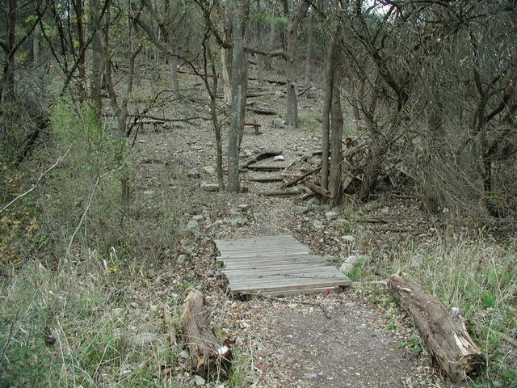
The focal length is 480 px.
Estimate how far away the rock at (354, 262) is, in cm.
620.3
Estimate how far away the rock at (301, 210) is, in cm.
901.2
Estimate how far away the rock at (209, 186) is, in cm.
1022.7
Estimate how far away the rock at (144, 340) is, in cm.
364.5
